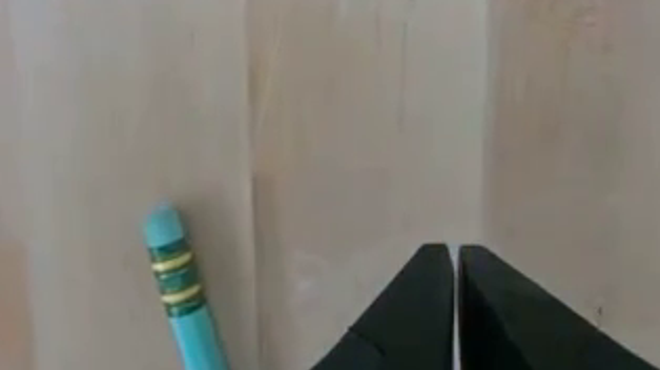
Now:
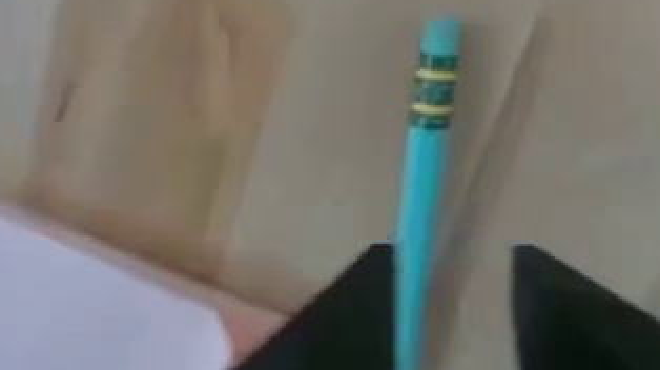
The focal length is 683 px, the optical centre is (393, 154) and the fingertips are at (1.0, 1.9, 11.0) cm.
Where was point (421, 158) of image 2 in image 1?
[189, 343]
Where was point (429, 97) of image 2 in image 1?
[172, 286]
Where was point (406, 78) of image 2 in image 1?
[150, 271]
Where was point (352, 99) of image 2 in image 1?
[107, 307]
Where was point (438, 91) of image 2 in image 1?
[177, 278]
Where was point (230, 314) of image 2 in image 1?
out of view
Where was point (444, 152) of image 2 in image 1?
[203, 330]
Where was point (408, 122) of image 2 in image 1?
[166, 314]
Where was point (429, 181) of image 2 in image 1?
[206, 362]
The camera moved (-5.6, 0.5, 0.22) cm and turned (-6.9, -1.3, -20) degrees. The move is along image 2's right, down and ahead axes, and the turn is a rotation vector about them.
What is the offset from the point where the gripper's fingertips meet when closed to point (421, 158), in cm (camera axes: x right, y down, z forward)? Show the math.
Same point in image 1: (189, 343)
Lens distortion: small
With the camera's turn undone = (189, 343) rotated by (6.9, 1.3, 20) degrees = (172, 182)
Parallax in x = 172 − 421 = -249 px
Pixels from centre = 172 − 393 = -221 px
Depth = (focal length × move right − pixels from centre × move ahead) / parallax = (683 × (-5.6) − (-221) × 0.22) / (-249) = (-3824.8 − (-48.62)) / (-249) = -3776.18 / (-249) = 15.2 cm
Right of the camera = (x − centre x) × depth / focal length = (421 − 393) × 15.2 / 683 = 0.6 cm
Down from the camera = (y − centre y) × depth / focal length = (158 − 154) × 15.2 / 683 = 0.1 cm
Offset = (right, down, depth) − fingertips = (0.6, 0.1, 15.2) − (1.0, 1.9, 11.0) = (-0.4, -1.8, 4.2) cm
Between the fingers? no
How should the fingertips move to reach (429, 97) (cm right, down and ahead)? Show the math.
Same point in image 1: (172, 286)
Lens distortion: small
With the camera's turn undone = (172, 286) rotated by (6.9, 1.3, 20) degrees = (173, 124)
Parallax in x = 173 − 429 = -256 px
Pixels from centre = 173 − 393 = -220 px
Depth = (focal length × move right − pixels from centre × move ahead) / parallax = (683 × (-5.6) − (-220) × 0.22) / (-256) = (-3824.8 − (-48.4)) / (-256) = -3776.4 / (-256) = 14.8 cm
Right of the camera = (x − centre x) × depth / focal length = (429 − 393) × 14.8 / 683 = 0.8 cm
Down from the camera = (y − centre y) × depth / focal length = (97 − 154) × 14.8 / 683 = -1.2 cm
Offset = (right, down, depth) − fingertips = (0.8, -1.2, 14.8) − (1.0, 1.9, 11.0) = (-0.2, -3.1, 3.8) cm
Between the fingers? no
